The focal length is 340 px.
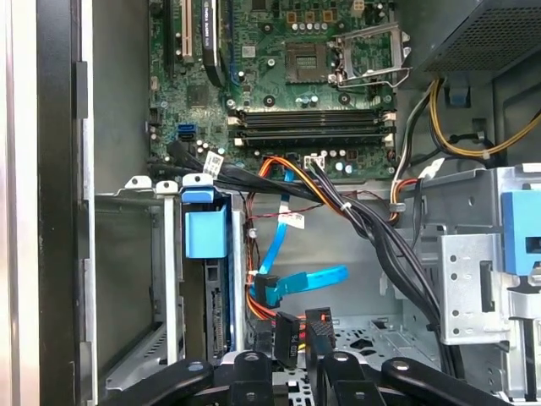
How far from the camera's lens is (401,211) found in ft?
0.982

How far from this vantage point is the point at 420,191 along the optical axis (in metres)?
0.266

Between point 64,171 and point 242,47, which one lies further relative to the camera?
point 242,47

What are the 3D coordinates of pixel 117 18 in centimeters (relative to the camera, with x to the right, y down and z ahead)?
(-11.7, -14.7, 25.8)

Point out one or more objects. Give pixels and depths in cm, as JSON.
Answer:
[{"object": "disk", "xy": [212, 314], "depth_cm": 19.4}]

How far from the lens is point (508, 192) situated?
180 millimetres

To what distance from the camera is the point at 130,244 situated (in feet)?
0.949

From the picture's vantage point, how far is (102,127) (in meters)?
0.223

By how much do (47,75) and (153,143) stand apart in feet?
0.509

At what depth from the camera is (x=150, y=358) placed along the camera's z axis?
23.2 cm

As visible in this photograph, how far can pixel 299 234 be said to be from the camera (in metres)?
0.347

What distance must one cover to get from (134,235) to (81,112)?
142 mm

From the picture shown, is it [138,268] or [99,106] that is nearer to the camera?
[99,106]

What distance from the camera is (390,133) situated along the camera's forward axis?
31.2 cm

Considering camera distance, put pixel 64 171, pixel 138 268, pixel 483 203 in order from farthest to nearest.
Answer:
pixel 138 268 > pixel 483 203 > pixel 64 171

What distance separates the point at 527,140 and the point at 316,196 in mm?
195

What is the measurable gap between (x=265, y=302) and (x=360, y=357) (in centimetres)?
9.8

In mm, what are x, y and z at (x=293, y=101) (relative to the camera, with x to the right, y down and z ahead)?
(25, -105, 334)
